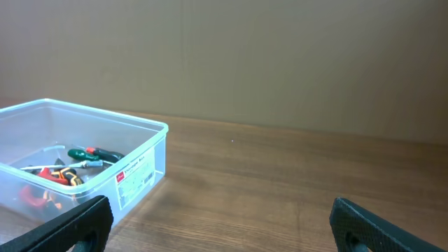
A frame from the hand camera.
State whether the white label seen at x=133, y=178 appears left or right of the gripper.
My answer: left.
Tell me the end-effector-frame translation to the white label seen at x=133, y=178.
Shift 0.122 m to the left, 0.123 m down and 0.178 m forward.
